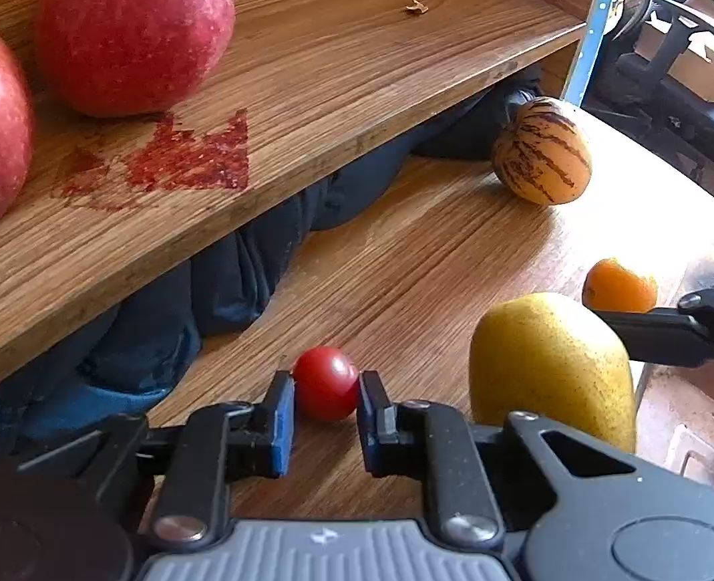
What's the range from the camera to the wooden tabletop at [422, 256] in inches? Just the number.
8.8
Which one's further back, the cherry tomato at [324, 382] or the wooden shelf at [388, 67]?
wooden shelf
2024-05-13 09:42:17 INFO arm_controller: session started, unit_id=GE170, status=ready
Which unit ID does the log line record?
GE170
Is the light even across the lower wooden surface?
No, the right side is washed out by bright light while other parts are in shade.
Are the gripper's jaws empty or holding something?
Holding a small, round red item
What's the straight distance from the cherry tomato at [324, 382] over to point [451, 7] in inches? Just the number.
8.7
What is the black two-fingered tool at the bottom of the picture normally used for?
Gripping and picking things up
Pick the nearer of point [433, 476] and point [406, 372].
point [433, 476]
